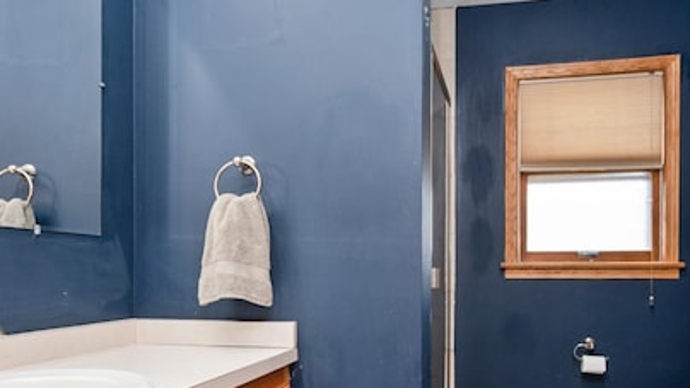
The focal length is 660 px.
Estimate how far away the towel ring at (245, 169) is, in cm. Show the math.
Edge pixels: (212, 180), (262, 180)
Real size ~ 15.1 cm
Size in pixels = 262 - 212 = 50 px
Distance from the camera = focal length * real size / size in pixels = 660 * 15.1 / 50 = 199.3 cm
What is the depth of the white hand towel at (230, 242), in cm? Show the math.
Edge pixels: (251, 192), (251, 303)
Real size ~ 31.3 cm
Size in pixels = 303 - 192 = 111 px
Distance from the camera = focal length * real size / size in pixels = 660 * 31.3 / 111 = 186.1 cm
